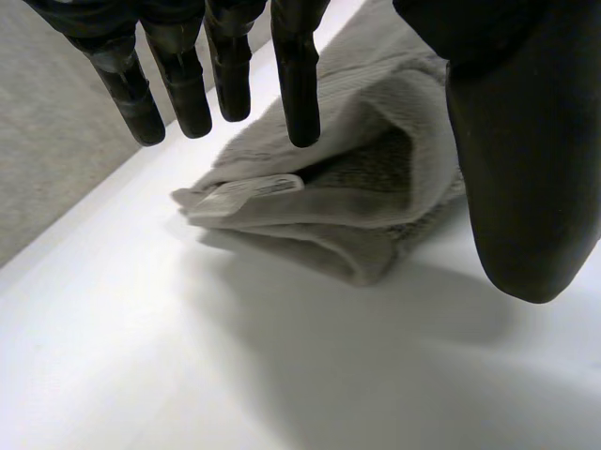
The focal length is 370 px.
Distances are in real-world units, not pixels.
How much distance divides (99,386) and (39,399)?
0.061 m

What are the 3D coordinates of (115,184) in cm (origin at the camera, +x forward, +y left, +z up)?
(56.2, 28.4, 6.7)

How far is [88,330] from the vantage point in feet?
1.041

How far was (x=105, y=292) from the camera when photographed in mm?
348

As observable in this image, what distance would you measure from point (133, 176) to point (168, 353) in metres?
0.367

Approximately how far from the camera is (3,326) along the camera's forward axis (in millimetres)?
398

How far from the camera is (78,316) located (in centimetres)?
34.0

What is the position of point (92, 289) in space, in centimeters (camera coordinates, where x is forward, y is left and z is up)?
(36.2, 20.6, -6.1)

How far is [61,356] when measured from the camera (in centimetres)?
30.9

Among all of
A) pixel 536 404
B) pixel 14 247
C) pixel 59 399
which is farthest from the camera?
pixel 14 247

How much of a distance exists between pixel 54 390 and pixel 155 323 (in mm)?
92

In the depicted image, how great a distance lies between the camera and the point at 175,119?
2.183ft

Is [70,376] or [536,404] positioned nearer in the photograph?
[536,404]

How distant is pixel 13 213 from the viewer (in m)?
0.544

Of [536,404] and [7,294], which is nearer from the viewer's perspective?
[536,404]

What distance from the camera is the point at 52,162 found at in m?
0.565

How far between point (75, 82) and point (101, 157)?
11.8 cm

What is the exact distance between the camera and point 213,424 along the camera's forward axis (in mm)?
209

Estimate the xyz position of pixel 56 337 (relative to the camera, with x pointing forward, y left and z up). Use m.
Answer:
(0.332, 0.222, -0.100)

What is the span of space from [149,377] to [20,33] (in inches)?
21.70

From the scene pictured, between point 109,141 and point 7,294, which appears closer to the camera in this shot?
point 7,294

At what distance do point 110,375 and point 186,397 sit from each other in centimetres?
8.0

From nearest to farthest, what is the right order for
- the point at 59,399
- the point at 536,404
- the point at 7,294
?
the point at 536,404
the point at 59,399
the point at 7,294
